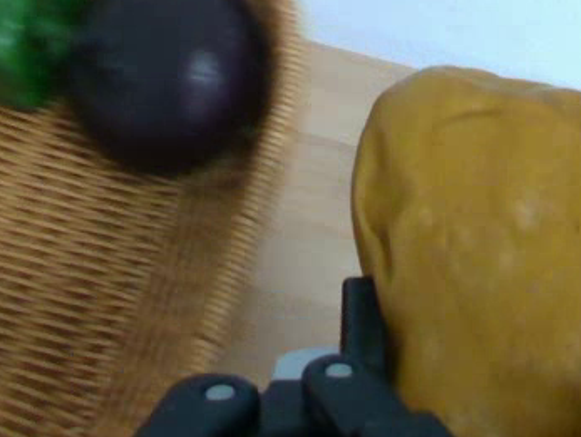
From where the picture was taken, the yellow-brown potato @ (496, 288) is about 0.17 metres away.
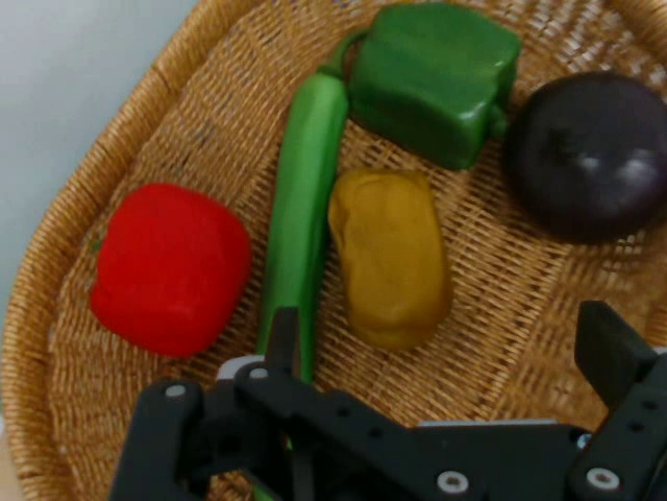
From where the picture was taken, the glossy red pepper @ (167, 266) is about 0.27 metres away.
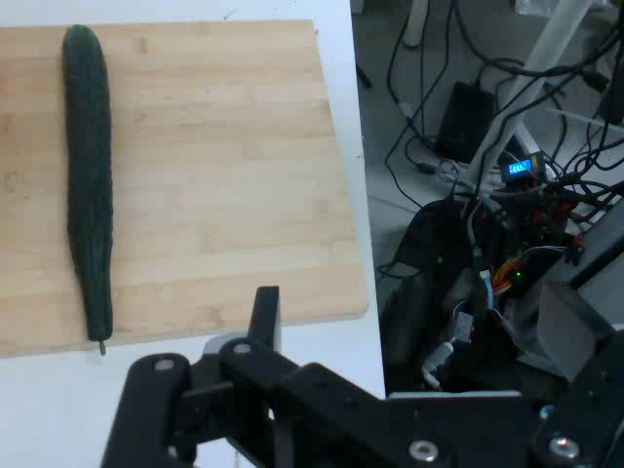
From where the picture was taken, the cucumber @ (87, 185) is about 0.52 metres away.
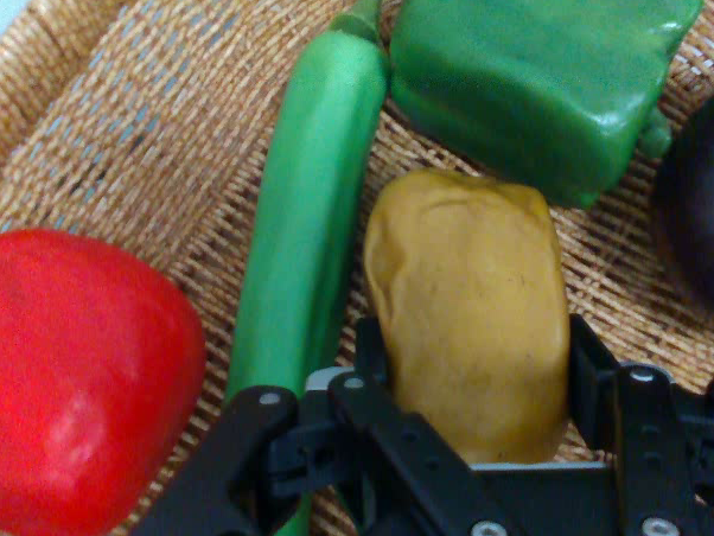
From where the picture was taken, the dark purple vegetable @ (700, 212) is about 0.18 metres away.
